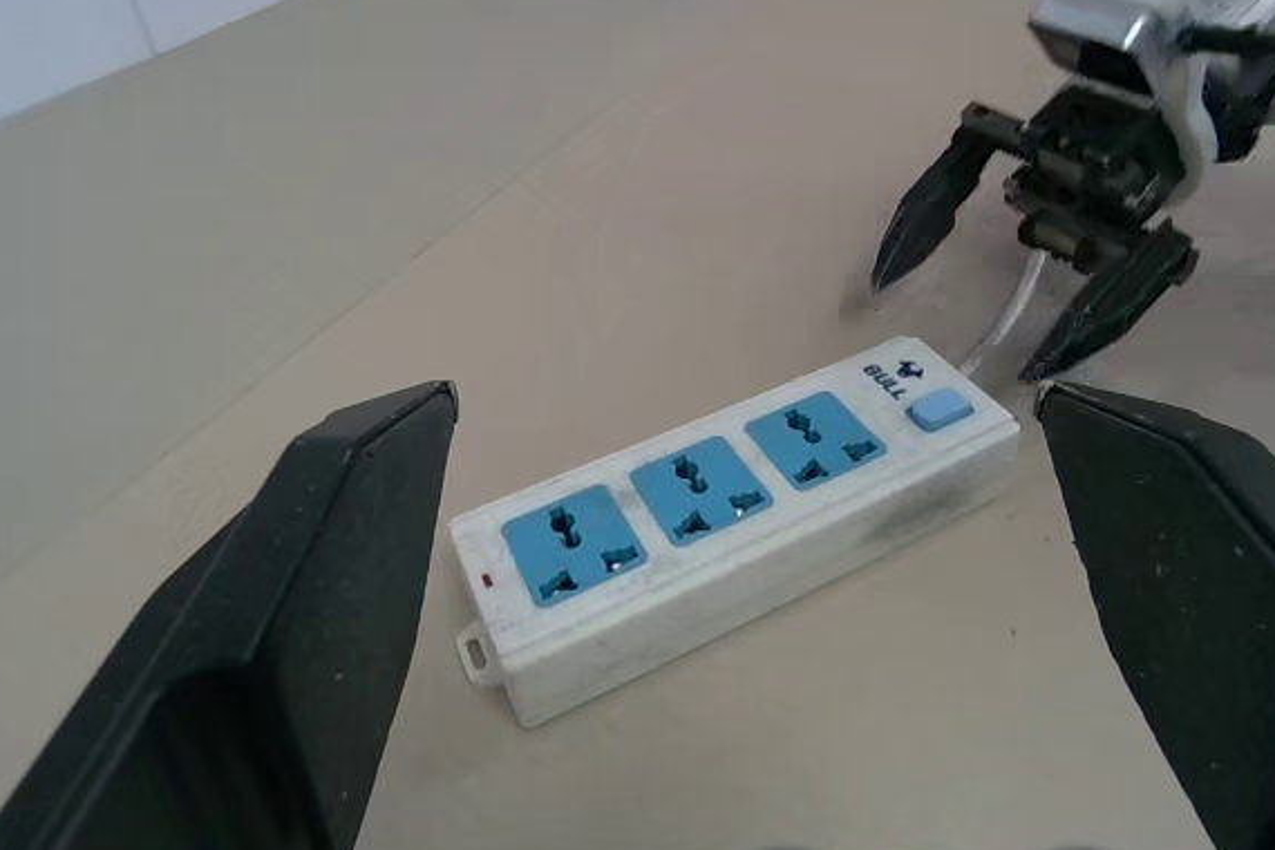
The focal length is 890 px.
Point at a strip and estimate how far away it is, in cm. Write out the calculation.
Position in the image: (728, 513)
Edge pixels: (701, 420), (781, 604)
Size in pixels = √((781 - 701)² + (604 - 420)²) = 201 px
True size ≈ 6.2 cm
Depth = focal length × true size / size in pixels = 890 × 6.2 / 201 = 27.5 cm
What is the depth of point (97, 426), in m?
0.341
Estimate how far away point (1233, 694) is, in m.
0.069
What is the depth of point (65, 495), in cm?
31.3
